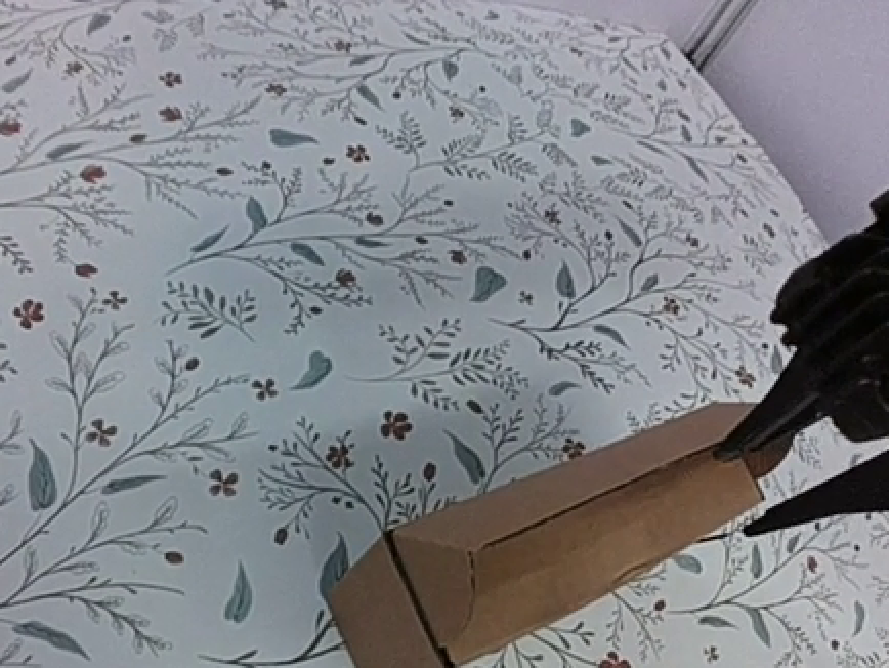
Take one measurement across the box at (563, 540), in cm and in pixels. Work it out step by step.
Real size: about 5.1 cm
Edge pixels: (534, 474), (590, 602)
Size in pixels = sqrt((590 - 534)^2 + (602 - 474)^2) = 140 px
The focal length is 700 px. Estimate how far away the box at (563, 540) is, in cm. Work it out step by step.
Distance = focal length * real size / size in pixels = 700 * 5.1 / 140 = 25.5 cm
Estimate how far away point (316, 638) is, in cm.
29.6
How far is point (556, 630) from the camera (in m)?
0.330
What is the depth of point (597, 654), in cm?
33.1
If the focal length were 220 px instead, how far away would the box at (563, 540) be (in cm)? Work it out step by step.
Distance = focal length * real size / size in pixels = 220 * 5.1 / 140 = 8.0 cm
